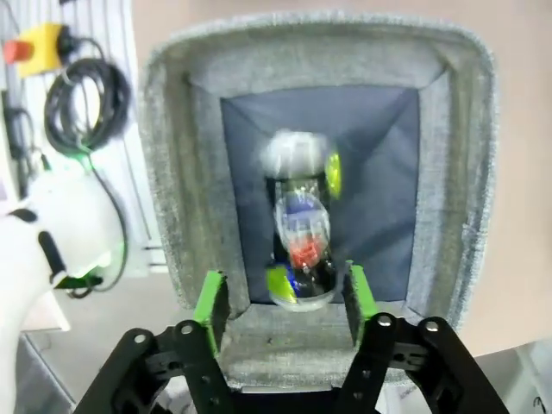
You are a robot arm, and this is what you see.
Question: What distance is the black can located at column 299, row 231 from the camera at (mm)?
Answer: 218 millimeters

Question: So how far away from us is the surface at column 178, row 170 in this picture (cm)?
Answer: 22.0 centimeters

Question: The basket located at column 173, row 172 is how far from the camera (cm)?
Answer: 20.9 centimeters

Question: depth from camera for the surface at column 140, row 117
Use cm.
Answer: 17.9 centimeters

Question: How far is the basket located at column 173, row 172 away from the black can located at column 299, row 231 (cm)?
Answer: 9.7 centimeters

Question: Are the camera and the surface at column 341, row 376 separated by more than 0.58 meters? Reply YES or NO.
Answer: NO

